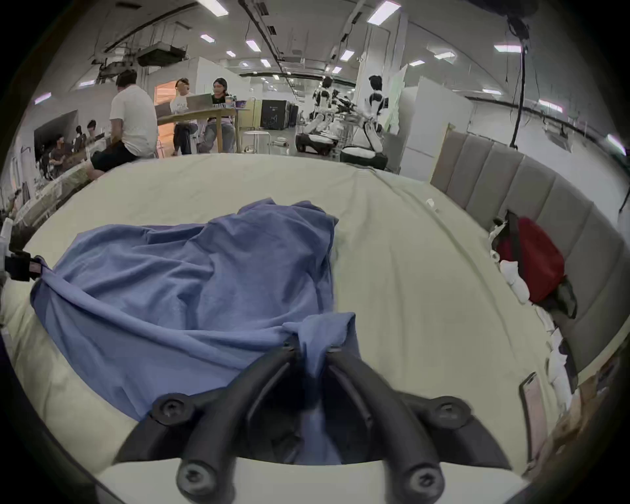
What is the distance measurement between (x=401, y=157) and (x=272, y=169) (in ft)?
8.709

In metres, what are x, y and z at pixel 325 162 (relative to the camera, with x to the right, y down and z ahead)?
(0.050, -0.407, 0.785)

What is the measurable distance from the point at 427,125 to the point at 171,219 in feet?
10.392

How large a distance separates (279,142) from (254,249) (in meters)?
4.104

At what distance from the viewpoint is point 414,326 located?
0.203 meters

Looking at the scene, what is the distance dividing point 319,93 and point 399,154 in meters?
1.729

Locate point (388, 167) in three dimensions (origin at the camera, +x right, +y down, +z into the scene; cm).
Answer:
(127.0, -147.6, 288.4)

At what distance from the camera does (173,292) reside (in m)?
0.171

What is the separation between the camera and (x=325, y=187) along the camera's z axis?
515 millimetres

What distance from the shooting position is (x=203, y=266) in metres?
0.213

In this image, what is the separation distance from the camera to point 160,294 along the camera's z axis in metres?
0.158

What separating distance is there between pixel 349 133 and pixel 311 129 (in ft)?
2.316

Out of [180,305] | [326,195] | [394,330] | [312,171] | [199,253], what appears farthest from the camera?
[312,171]

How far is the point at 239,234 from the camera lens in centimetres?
22.7

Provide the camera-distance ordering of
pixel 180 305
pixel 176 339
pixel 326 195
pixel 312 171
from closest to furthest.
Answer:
pixel 176 339 < pixel 180 305 < pixel 326 195 < pixel 312 171

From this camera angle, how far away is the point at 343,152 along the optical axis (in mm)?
2475

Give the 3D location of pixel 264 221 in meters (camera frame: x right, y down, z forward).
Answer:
(-0.065, -0.039, 0.233)

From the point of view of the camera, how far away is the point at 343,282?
24.7cm

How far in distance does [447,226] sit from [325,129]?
3.483m

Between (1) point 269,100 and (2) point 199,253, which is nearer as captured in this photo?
(2) point 199,253

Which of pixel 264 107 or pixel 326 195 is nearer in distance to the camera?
pixel 326 195

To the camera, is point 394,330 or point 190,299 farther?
point 394,330

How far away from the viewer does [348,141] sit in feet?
10.293
